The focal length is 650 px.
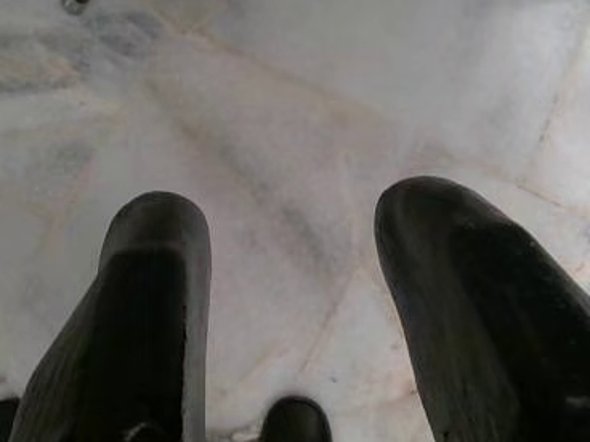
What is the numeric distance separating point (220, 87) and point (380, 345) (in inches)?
12.48

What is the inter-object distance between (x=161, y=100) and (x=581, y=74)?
43.2 cm

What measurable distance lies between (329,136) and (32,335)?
14.98 inches

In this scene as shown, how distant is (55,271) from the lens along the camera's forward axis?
67.9 centimetres

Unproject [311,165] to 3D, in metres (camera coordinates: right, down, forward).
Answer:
(0.016, -0.057, 0.678)

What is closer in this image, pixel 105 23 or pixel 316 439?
pixel 316 439

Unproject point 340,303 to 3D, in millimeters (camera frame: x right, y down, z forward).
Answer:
(44, 84, 659)

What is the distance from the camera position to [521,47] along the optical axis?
0.682 metres

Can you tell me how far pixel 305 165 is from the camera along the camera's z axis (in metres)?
0.679

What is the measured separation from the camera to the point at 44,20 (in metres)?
0.717

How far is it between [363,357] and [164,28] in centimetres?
41.3

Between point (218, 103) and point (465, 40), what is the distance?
0.864 feet

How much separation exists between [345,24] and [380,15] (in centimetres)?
3.8

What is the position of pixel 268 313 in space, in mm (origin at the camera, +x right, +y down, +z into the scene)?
(-28, 95, 661)

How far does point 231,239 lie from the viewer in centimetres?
67.3

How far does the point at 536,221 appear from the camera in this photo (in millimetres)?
660

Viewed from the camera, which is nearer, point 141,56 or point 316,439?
point 316,439

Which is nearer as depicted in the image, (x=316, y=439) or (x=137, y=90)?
(x=316, y=439)

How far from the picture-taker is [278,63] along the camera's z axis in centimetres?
69.5

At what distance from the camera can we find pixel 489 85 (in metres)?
0.679

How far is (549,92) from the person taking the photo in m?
0.676
